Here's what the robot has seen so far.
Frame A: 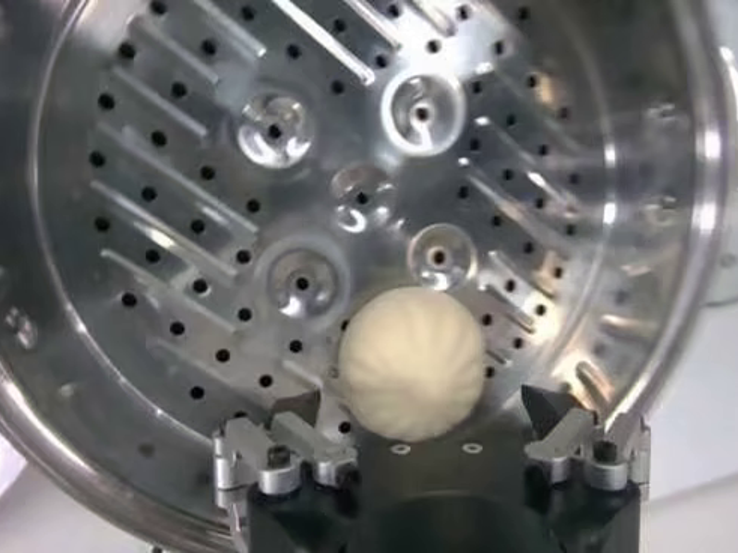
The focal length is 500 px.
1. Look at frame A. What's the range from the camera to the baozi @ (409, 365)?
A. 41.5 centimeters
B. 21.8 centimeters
B
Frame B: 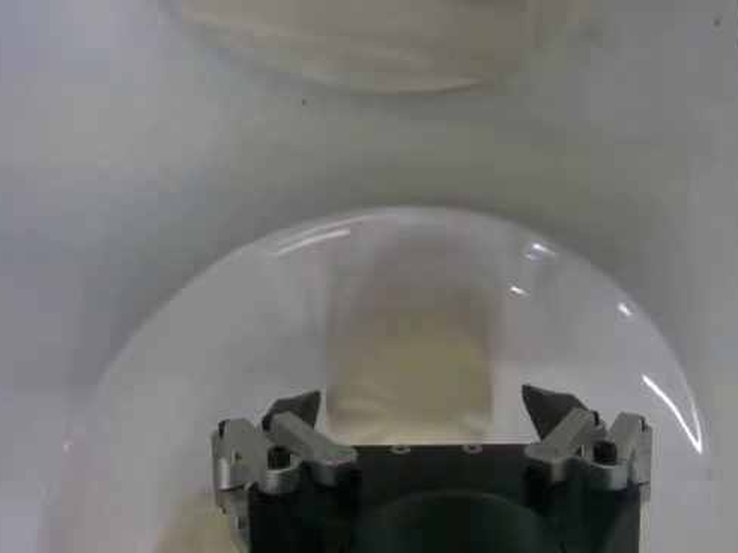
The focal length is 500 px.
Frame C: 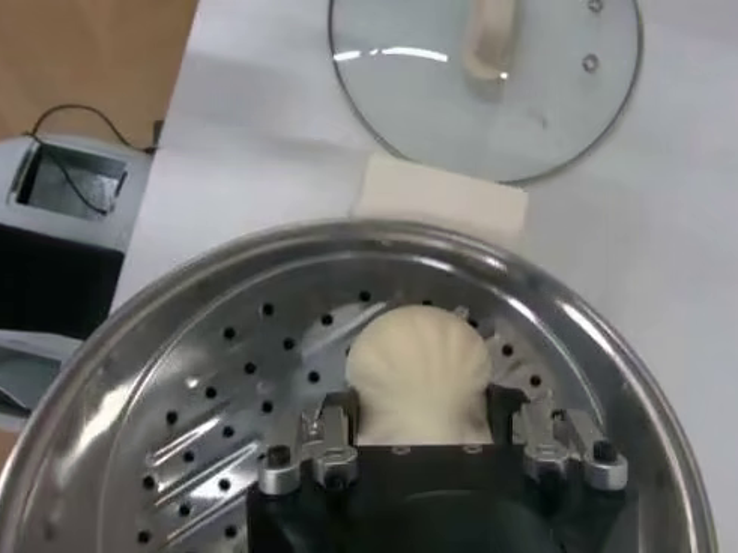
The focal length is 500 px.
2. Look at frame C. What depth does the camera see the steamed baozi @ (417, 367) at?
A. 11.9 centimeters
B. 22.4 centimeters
B
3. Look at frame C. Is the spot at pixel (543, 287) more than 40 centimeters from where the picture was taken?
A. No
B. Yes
A
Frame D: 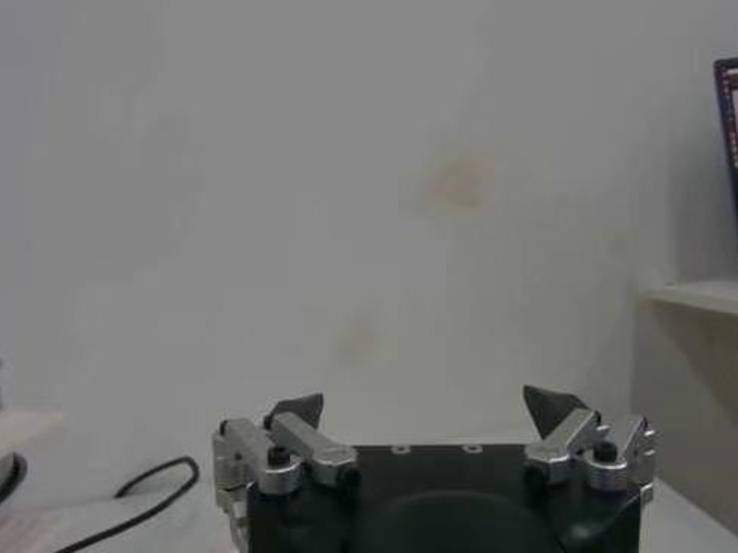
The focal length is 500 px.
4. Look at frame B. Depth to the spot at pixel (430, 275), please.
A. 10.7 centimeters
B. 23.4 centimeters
B
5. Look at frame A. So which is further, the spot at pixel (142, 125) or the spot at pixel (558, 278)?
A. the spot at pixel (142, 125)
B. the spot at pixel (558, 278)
B
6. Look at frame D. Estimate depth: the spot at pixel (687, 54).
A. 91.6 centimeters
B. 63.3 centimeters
B
